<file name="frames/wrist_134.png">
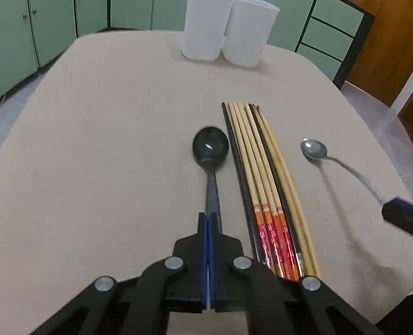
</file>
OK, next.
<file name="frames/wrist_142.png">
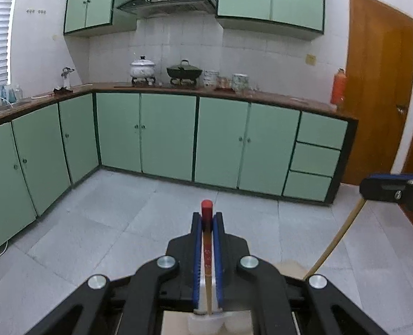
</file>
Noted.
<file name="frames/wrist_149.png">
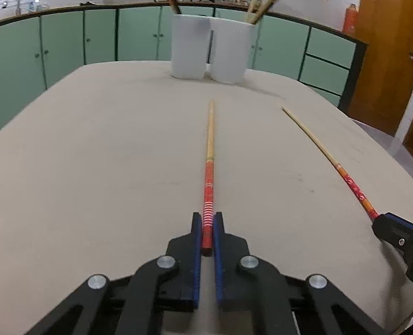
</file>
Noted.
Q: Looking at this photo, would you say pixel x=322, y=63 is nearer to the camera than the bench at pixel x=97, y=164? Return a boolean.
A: False
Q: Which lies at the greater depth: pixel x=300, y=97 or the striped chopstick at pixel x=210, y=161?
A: pixel x=300, y=97
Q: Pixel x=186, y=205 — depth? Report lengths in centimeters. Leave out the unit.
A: 14.7
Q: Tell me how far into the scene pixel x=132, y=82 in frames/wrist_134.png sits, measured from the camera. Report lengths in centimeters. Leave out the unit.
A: 27.9
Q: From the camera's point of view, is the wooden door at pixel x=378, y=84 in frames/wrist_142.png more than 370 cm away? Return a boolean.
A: False
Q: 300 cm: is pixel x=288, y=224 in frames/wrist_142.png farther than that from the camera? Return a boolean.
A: False
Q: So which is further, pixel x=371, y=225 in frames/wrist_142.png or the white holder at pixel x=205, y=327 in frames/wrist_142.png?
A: pixel x=371, y=225 in frames/wrist_142.png
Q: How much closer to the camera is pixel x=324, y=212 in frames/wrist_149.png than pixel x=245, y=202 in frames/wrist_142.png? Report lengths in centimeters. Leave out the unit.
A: 154.6
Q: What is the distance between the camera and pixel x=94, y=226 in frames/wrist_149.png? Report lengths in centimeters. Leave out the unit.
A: 12.3
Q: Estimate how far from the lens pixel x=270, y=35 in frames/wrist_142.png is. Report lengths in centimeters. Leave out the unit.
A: 167.4
